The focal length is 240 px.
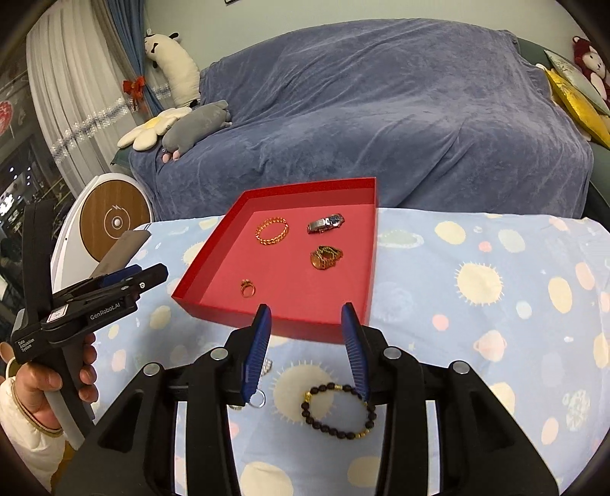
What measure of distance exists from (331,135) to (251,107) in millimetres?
712

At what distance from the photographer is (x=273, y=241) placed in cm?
35.8

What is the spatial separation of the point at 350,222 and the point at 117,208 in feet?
3.869

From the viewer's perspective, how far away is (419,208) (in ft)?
2.279

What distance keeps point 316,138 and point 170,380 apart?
78.3cm

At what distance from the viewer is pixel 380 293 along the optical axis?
0.822ft

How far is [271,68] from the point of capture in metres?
1.047

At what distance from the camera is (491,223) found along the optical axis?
0.887ft

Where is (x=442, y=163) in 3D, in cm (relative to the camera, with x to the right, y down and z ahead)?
(42.6, -26.3, 60.9)

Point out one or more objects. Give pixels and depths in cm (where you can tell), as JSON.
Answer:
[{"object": "gold ring", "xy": [248, 288]}, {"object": "dark bead bracelet", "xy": [337, 410]}, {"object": "silver watch", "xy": [326, 223], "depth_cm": 33.4}, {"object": "red box", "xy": [376, 244]}, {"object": "gold watch", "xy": [325, 258], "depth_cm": 29.6}, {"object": "gold bangle", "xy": [272, 231]}]

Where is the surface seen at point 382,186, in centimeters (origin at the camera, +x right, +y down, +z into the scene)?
(24.7, -19.9, 70.9)

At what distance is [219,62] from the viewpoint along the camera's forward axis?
113.2 centimetres

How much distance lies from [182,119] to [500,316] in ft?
4.632

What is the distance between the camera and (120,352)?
268 mm

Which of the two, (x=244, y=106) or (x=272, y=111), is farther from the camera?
(x=244, y=106)

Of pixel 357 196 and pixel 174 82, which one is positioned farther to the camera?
pixel 174 82

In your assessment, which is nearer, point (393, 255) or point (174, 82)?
point (393, 255)

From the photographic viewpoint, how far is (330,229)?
0.349 m
